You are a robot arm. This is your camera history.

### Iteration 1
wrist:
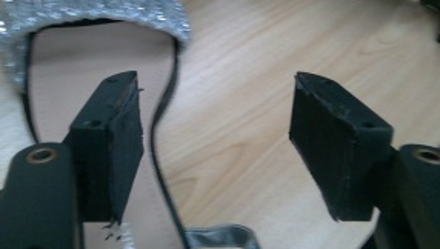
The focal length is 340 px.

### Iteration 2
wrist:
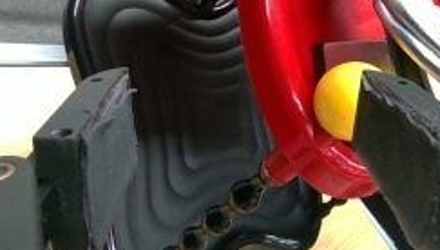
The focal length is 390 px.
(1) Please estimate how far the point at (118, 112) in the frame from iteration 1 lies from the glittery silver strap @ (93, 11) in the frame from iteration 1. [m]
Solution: 0.090 meters
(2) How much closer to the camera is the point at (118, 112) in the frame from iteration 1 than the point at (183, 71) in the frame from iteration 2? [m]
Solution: 0.305 meters
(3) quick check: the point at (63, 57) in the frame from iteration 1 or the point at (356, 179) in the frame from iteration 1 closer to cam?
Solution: The point at (356, 179) in the frame from iteration 1
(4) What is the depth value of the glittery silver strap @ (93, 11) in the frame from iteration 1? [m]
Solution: 0.151 meters
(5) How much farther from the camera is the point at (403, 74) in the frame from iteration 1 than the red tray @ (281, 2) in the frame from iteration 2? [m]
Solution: 0.124 meters
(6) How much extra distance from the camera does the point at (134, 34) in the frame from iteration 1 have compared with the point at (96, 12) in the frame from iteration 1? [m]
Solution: 0.037 meters
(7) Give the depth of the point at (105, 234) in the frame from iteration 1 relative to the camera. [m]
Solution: 0.133 meters
